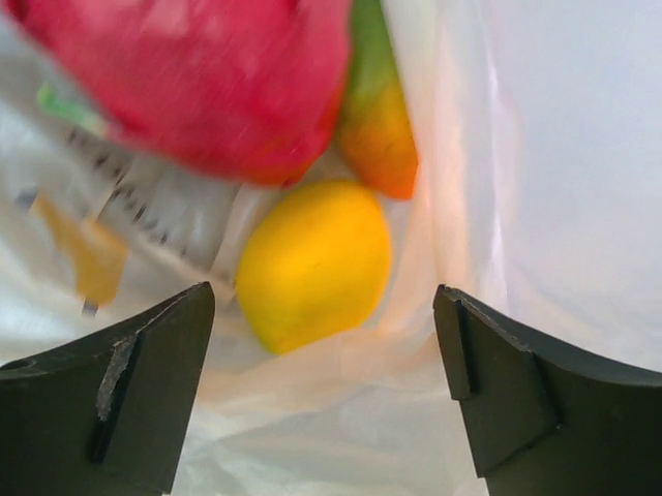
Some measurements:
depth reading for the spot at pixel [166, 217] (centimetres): 18
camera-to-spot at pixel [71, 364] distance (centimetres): 7
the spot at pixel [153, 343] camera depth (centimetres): 10
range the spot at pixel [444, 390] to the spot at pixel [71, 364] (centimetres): 28
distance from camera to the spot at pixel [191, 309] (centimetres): 13
